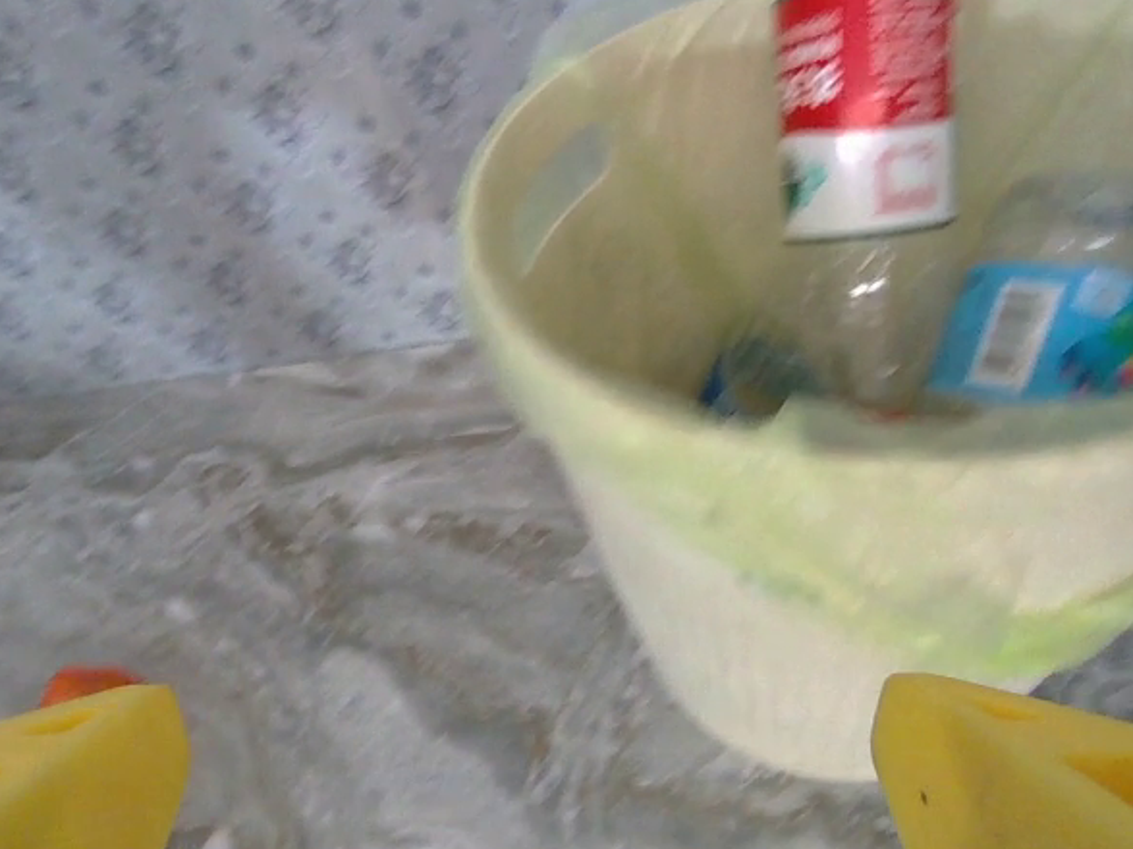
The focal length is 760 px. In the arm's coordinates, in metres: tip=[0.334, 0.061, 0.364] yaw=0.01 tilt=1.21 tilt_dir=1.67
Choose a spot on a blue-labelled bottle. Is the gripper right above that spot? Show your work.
Blue-labelled bottle: at (1031, 325)
Going straight down, the gripper lands: below the image
Gap right in the image ≈ 0.153 m
Gap up in the image ≈ 0.160 m
Image right, in the arm's axes = (cos(yaw), sin(yaw)) = (cos(0.01), sin(0.01)) = (1.000, 0.010)
Image up, in the arm's axes = (-sin(yaw), cos(yaw)) = (-0.010, 1.000)
Move = gap right × image right + gap up × image up = 0.153 × (1.000, 0.010) + 0.160 × (-0.010, 1.000) = (0.151, 0.162) m
Goal = tip + move = (0.334, 0.061) + (0.151, 0.162) = (0.485, 0.223) m
Length of the move = √(0.151² + 0.162²) = 0.221 m
Lined up (within 0.02 m)? 0.221 ≥ 0.02, so no
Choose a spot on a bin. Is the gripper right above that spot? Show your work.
Bin: at (751, 624)
Going straight down, the gripper lands: below the image
Gap right in the image ≈ 0.042 m
Gap up in the image ≈ 0.084 m
Image right, in the arm's axes = (cos(yaw), sin(yaw)) = (cos(0.01), sin(0.01)) = (1.000, 0.010)
Image up, in the arm's axes = (-sin(yaw), cos(yaw)) = (-0.010, 1.000)
Move = gap right × image right + gap up × image up = 0.042 × (1.000, 0.010) + 0.084 × (-0.010, 1.000) = (0.041, 0.084) m
Goal = tip + move = (0.334, 0.061) + (0.041, 0.084) = (0.375, 0.145) m
Length of the move = √(0.041² + 0.084²) = 0.093 m
Lined up (within 0.02 m)? 0.093 ≥ 0.02, so no
